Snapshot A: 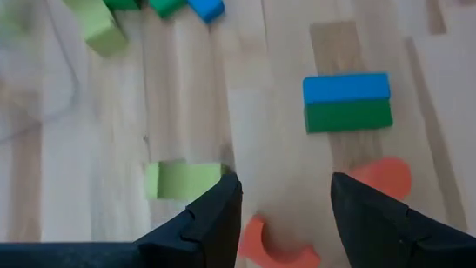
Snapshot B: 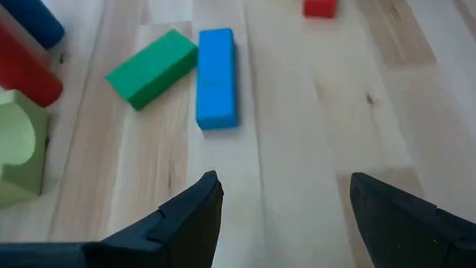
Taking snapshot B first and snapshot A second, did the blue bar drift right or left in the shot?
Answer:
Right.
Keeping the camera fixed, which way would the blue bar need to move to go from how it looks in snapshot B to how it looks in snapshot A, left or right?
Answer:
Right.
